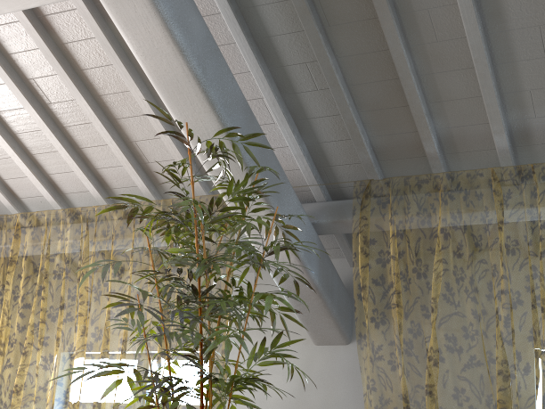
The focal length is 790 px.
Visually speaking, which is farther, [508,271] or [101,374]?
[508,271]

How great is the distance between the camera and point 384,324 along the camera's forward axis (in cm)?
1147

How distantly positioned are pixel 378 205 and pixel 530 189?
231 centimetres

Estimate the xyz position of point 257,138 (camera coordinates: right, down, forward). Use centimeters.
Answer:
(-8, -38, 459)

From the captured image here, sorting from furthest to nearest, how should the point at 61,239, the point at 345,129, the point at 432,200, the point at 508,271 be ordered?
the point at 61,239, the point at 432,200, the point at 508,271, the point at 345,129

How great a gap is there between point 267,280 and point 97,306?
8994 millimetres

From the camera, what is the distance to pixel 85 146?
5664 mm

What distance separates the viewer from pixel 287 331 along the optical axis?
3.98m

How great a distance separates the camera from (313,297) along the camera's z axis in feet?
17.4

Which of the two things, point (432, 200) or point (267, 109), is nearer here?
point (267, 109)

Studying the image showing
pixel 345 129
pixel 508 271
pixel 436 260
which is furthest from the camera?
pixel 436 260

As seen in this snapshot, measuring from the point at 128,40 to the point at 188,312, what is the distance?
4.55 ft

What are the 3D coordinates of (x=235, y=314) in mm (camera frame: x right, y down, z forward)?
(-176, 533, 3830)

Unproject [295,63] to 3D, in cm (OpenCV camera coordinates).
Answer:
(13, -81, 460)

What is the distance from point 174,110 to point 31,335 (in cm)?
1900

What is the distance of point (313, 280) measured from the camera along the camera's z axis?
16.9 feet

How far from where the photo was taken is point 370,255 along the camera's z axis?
1199 centimetres

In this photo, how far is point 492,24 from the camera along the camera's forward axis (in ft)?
13.3

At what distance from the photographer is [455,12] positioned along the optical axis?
13.3 feet

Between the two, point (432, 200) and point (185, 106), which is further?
point (432, 200)

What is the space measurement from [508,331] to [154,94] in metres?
6.87

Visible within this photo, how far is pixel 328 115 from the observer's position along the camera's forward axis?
15.8ft

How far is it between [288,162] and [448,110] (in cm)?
117
